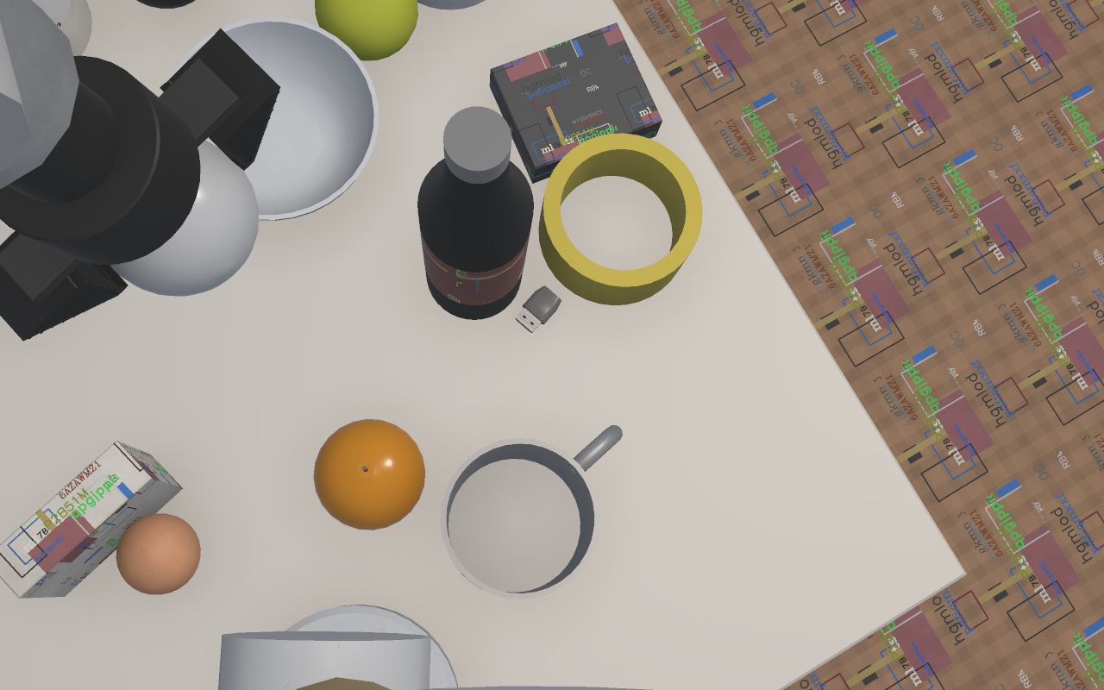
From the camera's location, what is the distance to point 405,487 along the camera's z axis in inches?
26.12

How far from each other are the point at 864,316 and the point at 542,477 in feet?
3.440

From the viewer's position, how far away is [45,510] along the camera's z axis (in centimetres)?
62.5

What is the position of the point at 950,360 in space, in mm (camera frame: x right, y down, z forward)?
(560, 21, 1654)

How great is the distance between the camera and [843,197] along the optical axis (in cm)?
169.1

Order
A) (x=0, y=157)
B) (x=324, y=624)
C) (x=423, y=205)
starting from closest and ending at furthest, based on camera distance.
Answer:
1. (x=0, y=157)
2. (x=423, y=205)
3. (x=324, y=624)

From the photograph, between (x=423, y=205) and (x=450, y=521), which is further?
(x=450, y=521)

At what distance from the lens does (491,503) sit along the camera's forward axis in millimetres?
711

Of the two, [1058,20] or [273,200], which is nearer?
[273,200]

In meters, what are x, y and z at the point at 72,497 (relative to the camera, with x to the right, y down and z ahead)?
(-0.255, 0.081, 0.627)

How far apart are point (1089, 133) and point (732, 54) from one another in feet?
1.775

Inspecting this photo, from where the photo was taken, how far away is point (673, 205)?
0.742 metres

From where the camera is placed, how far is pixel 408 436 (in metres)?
0.681

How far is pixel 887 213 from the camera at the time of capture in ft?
5.547

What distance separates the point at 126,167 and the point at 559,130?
0.376 metres

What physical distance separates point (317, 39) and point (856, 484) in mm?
432

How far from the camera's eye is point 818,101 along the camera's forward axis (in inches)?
67.62
